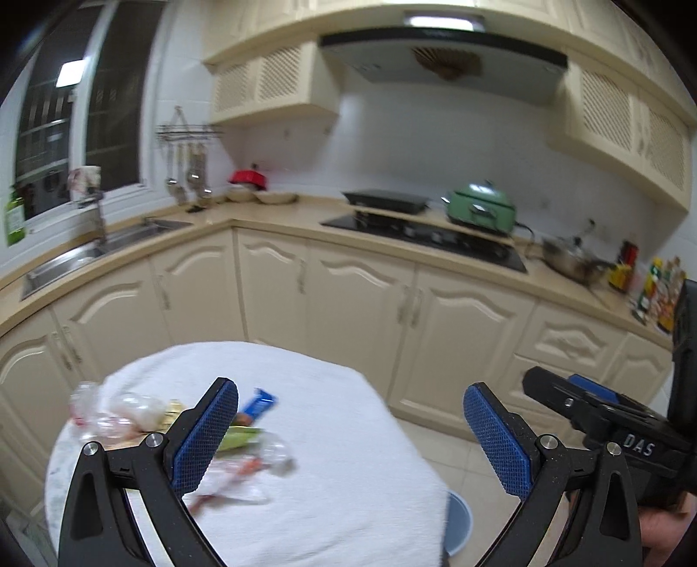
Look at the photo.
[request] Does the photo show a small table?
[reply] Yes
